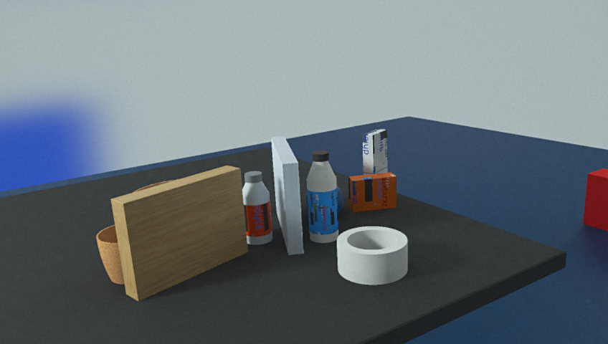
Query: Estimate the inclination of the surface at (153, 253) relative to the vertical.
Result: 0°
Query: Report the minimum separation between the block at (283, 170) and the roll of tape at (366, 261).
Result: 2.9 inches
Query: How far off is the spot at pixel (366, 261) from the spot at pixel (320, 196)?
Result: 6.9 inches
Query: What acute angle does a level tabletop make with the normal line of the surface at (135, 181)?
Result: 90°
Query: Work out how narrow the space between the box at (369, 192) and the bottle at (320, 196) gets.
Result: 4.2 inches
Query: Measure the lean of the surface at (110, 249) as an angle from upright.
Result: 2°
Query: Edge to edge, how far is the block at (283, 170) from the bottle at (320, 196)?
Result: 0.8 inches
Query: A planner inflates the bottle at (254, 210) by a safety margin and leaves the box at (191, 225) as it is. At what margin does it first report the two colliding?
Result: 1.0 inches
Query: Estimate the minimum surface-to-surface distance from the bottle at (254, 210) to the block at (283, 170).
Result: 0.8 inches
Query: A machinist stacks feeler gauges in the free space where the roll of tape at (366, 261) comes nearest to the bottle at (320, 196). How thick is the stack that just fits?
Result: 2.8 inches
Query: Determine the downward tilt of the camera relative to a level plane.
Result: 16°
